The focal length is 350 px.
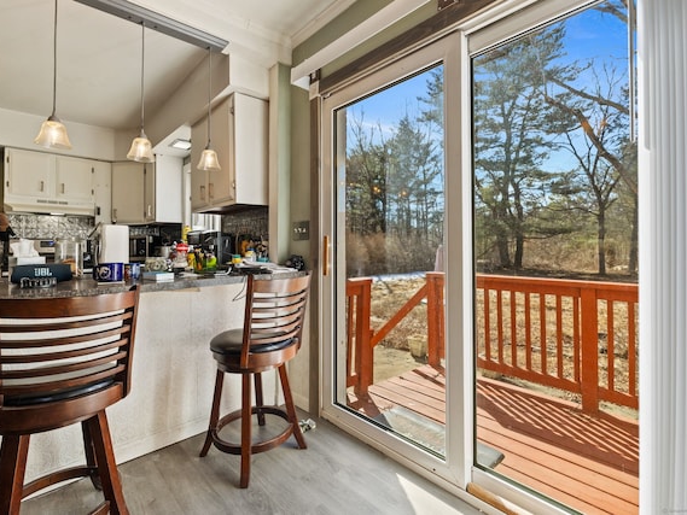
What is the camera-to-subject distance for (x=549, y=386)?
66.0 inches

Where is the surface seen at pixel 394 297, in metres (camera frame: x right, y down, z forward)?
(0.30, 0.23, 2.04)

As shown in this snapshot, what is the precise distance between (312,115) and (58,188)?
3533 millimetres

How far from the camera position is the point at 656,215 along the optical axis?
0.94m

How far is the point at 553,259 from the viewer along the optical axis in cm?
149

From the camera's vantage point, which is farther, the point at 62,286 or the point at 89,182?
the point at 89,182

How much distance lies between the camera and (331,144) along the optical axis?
2.23 meters

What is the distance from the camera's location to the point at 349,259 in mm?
2227

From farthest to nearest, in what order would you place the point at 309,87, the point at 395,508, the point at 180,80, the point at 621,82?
the point at 180,80, the point at 309,87, the point at 395,508, the point at 621,82

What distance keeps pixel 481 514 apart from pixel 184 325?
1.75 metres

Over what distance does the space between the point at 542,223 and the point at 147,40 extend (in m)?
2.81

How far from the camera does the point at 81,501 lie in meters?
1.54

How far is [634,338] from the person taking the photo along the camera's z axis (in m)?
1.43

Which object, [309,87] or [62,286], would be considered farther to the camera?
[309,87]

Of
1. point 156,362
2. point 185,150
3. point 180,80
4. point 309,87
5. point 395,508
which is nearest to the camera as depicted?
point 395,508

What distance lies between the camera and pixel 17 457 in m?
1.09

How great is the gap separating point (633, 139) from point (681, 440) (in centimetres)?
87

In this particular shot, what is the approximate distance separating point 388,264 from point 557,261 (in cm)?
85

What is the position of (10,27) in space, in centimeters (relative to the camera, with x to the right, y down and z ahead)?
(-225, -156, 231)

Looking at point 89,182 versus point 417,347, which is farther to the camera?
point 89,182

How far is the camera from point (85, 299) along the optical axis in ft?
3.55

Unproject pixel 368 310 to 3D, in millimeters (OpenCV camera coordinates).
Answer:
(162, 340, 2221)

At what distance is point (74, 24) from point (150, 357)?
2.26 meters
